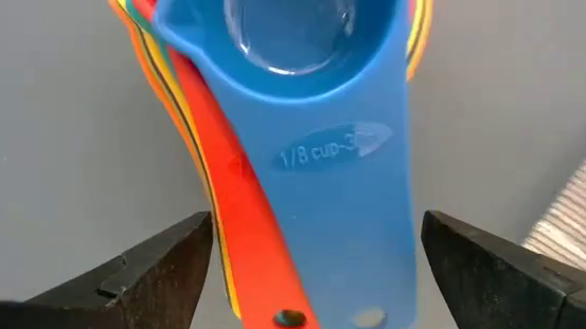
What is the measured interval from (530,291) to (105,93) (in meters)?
0.156

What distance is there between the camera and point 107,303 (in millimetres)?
55

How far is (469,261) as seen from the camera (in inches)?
3.22

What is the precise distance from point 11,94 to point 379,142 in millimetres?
156

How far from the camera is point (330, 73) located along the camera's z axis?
0.084m

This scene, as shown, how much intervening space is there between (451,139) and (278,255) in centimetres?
8.8

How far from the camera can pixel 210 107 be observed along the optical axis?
8.3 centimetres

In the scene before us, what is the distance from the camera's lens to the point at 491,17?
132 millimetres

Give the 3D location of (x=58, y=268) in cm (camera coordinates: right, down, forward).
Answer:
(-10.8, 4.8, 15.5)

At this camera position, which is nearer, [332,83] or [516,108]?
[332,83]

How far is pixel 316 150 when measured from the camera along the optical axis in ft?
0.275

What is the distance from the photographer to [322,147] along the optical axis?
3.29 inches

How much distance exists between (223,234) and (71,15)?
115 millimetres

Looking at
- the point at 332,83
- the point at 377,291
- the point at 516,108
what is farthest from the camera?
the point at 516,108

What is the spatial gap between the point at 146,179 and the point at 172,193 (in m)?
0.012

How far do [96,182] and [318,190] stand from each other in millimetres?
110

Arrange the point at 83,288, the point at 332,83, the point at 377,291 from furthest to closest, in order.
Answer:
the point at 377,291
the point at 332,83
the point at 83,288

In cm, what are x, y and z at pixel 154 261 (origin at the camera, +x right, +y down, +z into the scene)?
(-2.9, 2.0, 7.0)

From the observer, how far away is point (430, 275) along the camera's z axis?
147 mm

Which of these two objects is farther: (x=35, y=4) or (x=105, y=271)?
(x=35, y=4)

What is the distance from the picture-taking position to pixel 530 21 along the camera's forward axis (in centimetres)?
13.2

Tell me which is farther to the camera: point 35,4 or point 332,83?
point 35,4

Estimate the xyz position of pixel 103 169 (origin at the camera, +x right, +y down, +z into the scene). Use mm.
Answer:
(-82, 2, 148)
